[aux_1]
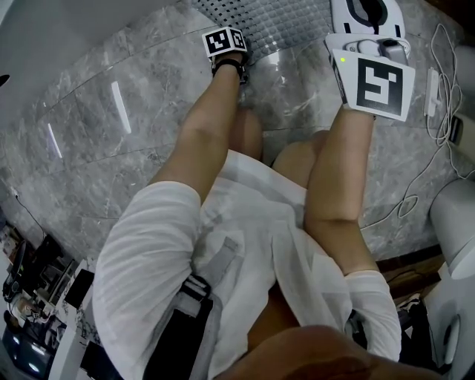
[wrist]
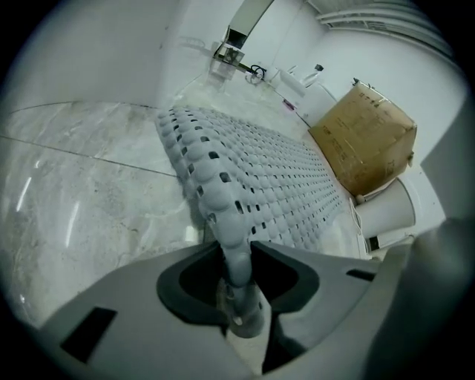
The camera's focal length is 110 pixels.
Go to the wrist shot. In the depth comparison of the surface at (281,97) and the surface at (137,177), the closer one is the surface at (137,177).
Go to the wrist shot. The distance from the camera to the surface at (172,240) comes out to 94 millimetres.
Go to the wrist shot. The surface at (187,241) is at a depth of 100 millimetres.
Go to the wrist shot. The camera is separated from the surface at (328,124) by 645 millimetres.
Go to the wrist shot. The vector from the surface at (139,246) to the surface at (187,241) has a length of 47 millimetres.
